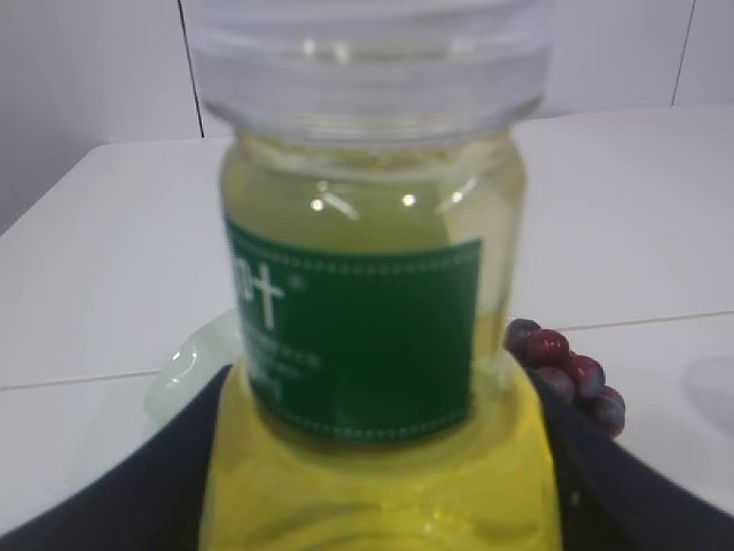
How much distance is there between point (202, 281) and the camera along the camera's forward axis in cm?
51.5

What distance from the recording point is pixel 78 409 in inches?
14.67

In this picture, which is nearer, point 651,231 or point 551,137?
point 651,231

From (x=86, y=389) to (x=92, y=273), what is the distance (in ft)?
0.585

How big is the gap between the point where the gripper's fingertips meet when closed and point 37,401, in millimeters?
350

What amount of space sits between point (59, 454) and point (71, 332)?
137 millimetres

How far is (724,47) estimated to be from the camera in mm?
928

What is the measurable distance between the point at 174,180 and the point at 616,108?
72.8 centimetres

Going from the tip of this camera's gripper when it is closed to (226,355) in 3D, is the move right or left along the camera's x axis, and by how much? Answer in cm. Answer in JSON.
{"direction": "left", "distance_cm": 9.0}

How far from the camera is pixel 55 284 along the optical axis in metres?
0.521

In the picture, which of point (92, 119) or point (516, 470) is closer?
point (516, 470)

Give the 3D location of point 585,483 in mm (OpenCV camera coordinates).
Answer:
(30, 31, 79)

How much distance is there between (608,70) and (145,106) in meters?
0.744

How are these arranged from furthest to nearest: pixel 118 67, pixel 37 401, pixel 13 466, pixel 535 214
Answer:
pixel 118 67, pixel 535 214, pixel 37 401, pixel 13 466

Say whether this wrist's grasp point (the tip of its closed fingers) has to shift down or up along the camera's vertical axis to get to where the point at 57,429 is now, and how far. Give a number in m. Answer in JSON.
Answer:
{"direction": "down", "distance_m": 0.073}

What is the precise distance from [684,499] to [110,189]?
2.509ft

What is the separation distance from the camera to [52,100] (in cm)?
87.0

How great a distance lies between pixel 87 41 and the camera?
831 millimetres

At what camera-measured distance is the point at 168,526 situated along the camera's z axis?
71 mm

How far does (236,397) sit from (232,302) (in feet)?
1.282

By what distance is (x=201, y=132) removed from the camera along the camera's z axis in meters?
0.918

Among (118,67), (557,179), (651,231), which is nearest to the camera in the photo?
(651,231)

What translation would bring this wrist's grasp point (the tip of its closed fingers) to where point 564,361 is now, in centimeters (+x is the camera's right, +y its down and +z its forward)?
(8.2, 1.0, 12.5)

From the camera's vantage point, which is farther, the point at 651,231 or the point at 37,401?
the point at 651,231

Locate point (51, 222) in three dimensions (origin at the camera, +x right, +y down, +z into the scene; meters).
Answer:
(-0.360, -0.039, 0.646)

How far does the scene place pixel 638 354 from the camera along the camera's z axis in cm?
40.0

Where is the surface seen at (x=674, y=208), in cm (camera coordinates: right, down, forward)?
(33.2, -5.2, 61.6)
